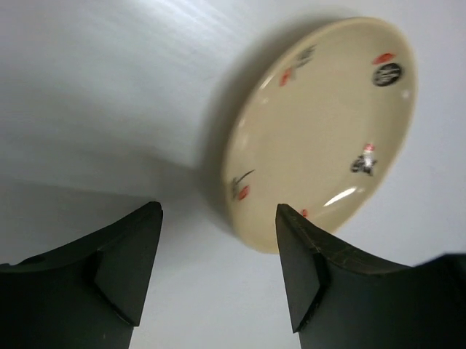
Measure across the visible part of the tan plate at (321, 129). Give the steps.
Physical size ≈ 14.3 cm
Edge pixels: (254, 248), (382, 21)
Size in pixels = √((382 − 254)² + (248 − 21)²) = 261 px
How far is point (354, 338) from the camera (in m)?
0.063
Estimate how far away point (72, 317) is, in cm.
6.8
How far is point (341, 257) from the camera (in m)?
0.077
